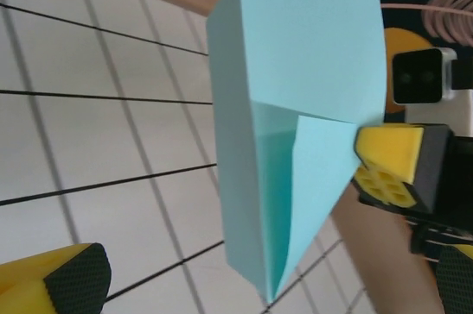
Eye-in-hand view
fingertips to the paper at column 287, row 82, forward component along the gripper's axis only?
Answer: 112 millimeters
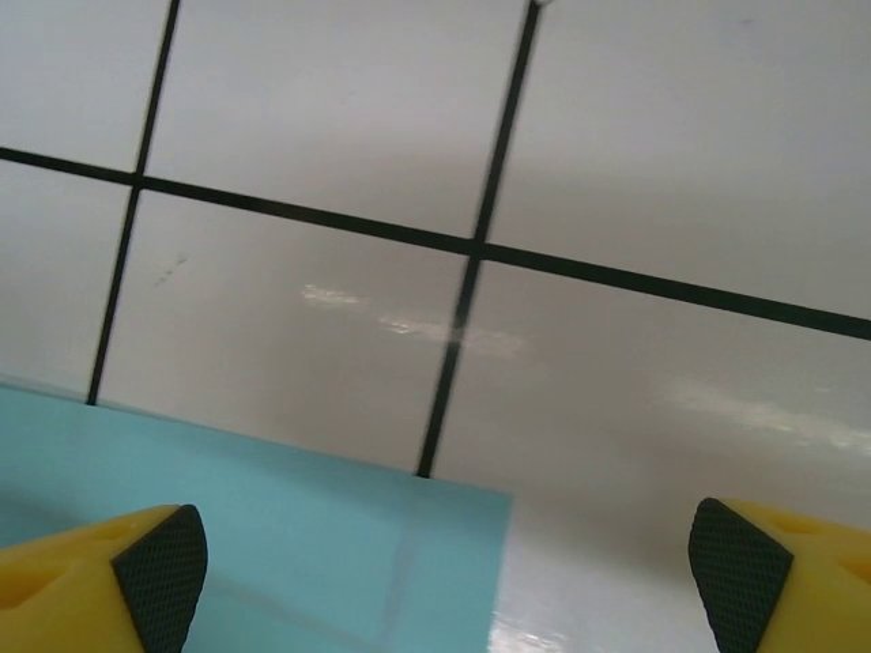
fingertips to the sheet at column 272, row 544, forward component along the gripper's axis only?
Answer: 30 millimeters
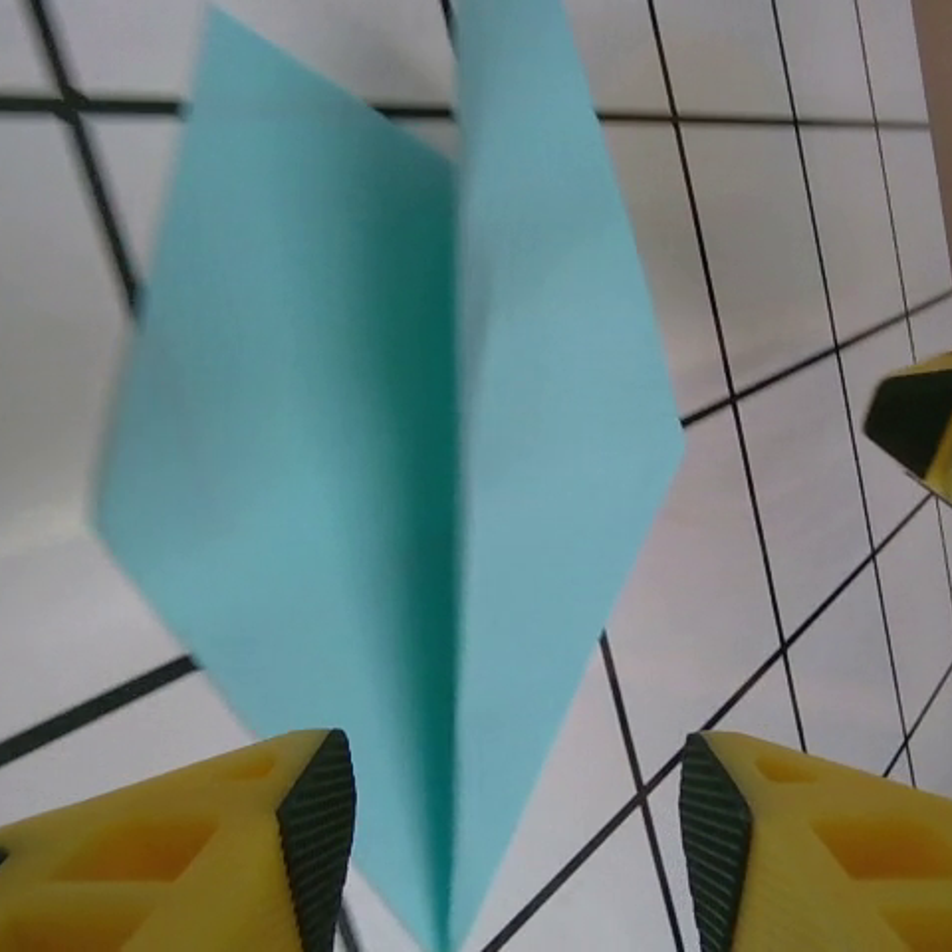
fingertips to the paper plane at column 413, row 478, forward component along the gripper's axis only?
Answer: 95 millimeters
